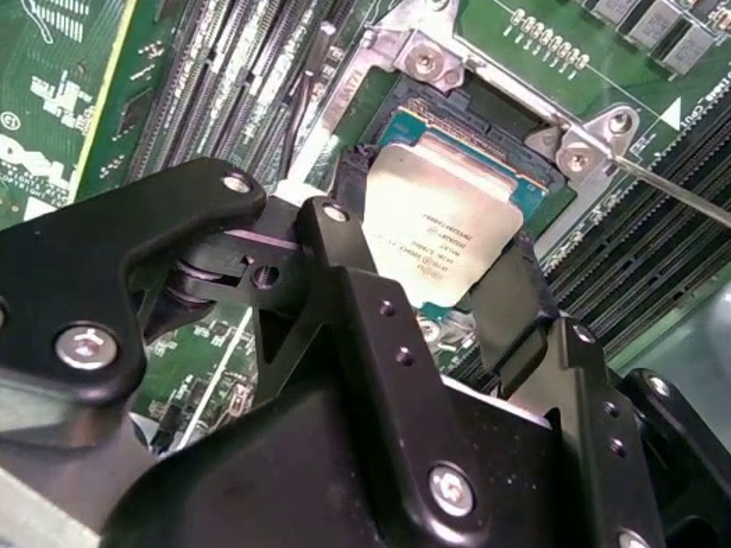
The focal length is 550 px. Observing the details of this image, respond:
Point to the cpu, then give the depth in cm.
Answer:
(444, 221), 14.5 cm

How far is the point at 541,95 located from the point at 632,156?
31 mm

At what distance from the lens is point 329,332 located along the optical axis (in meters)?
0.090

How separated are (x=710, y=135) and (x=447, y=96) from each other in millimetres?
67

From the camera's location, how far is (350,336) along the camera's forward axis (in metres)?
0.080

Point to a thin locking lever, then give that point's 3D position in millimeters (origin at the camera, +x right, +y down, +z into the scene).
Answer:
(724, 215), at (69, -11, 102)

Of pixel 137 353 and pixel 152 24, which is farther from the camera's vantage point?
pixel 152 24

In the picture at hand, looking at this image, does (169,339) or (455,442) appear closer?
(455,442)

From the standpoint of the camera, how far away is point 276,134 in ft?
0.477

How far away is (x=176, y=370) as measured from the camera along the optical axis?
0.208 meters

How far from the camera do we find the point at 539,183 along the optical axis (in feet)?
0.472

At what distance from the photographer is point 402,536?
59 millimetres

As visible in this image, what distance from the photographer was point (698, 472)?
0.096 meters

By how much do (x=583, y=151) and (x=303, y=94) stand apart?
0.236 ft

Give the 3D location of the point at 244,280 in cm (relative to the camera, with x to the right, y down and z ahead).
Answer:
(-2.3, 0.1, 10.7)

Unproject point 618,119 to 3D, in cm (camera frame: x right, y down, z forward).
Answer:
(6.4, -3.9, 13.5)

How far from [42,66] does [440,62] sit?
0.102 metres

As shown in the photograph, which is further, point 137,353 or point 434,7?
point 434,7

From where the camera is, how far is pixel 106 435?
0.211 ft
